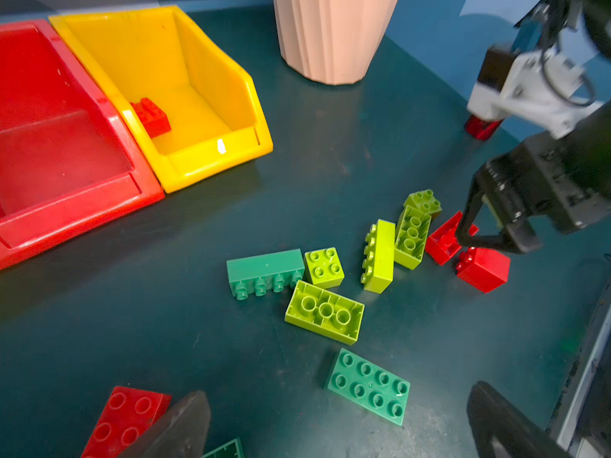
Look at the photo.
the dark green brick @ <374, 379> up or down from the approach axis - down
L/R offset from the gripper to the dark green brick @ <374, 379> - 0.030m to the right
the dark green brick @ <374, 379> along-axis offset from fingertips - 0.072m
